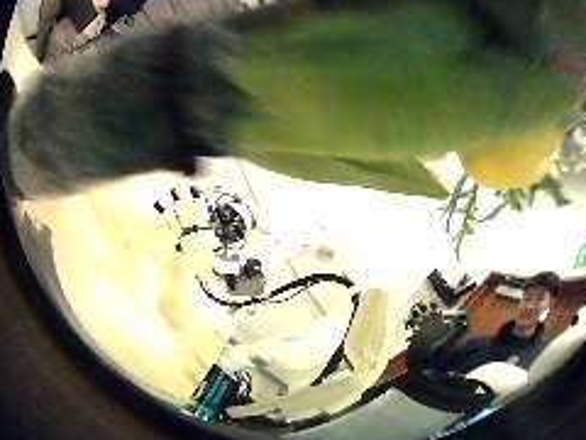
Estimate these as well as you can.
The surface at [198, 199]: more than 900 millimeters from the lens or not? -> No
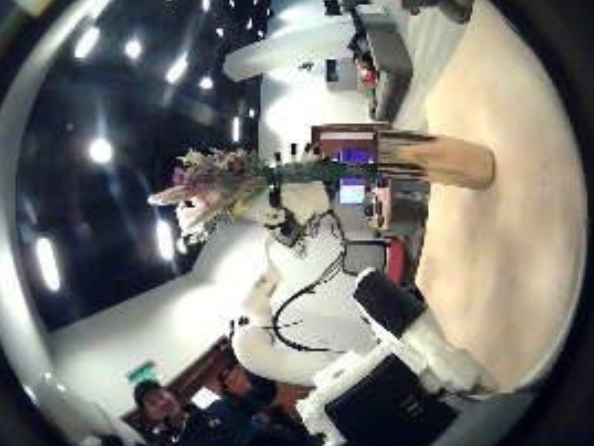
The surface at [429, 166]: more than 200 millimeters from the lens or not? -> Yes
